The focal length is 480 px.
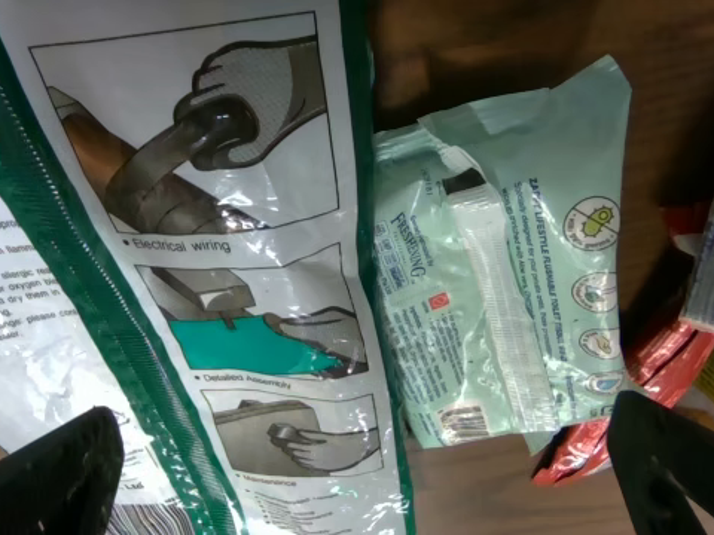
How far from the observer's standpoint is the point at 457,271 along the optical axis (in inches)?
4.98

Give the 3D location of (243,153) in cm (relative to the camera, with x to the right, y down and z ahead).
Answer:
(-2.2, -2.2, 9.4)

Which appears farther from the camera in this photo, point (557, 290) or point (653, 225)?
point (653, 225)

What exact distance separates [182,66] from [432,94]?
63mm

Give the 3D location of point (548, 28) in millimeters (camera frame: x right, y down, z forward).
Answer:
(47, -59, 118)

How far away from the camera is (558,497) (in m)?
0.240

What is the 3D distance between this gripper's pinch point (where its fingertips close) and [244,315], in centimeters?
4.2

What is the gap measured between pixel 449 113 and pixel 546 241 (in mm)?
38

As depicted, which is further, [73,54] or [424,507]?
[424,507]

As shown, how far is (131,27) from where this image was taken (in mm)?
82

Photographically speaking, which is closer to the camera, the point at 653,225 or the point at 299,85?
the point at 299,85

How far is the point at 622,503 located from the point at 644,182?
19.2 centimetres

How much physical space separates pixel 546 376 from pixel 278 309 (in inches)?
3.28

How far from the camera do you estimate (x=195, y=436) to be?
0.155 metres

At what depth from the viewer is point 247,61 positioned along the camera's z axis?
86 millimetres

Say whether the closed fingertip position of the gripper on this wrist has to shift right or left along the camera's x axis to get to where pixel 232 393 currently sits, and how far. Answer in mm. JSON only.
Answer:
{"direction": "left", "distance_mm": 35}

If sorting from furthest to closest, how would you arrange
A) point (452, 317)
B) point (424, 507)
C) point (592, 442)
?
point (424, 507) → point (592, 442) → point (452, 317)

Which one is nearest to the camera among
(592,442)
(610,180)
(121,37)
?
(121,37)

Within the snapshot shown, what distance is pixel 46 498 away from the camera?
0.074 m

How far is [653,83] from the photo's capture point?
12.9 centimetres

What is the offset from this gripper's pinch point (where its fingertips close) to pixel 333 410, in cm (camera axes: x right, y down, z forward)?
(-0.6, 0.7, 4.3)

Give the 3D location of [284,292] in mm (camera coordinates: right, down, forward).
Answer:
(-17, 6, 112)

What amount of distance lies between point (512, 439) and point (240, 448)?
0.388 feet

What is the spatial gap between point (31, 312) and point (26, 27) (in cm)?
7.5

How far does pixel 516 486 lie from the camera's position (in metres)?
0.229

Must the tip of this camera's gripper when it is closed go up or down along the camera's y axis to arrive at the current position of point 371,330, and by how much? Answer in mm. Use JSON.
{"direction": "up", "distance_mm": 18}

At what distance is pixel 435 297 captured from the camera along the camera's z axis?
131 millimetres
